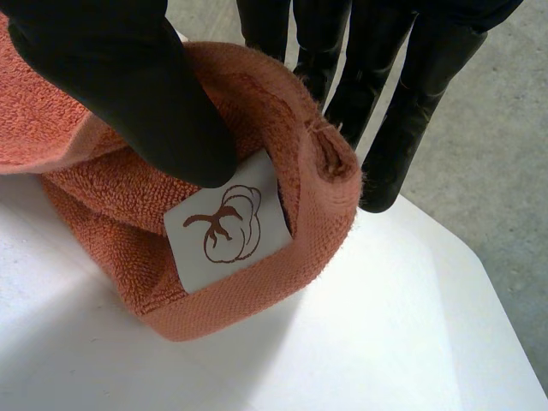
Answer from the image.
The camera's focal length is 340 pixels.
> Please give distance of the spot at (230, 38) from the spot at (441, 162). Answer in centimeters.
45.6 cm.
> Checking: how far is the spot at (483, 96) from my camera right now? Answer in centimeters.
54.3 cm.
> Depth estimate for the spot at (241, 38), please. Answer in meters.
0.641 m.
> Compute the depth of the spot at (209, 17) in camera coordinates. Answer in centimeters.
64.6 cm.
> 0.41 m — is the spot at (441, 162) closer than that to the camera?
No.
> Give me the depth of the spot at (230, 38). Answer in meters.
0.648 m.
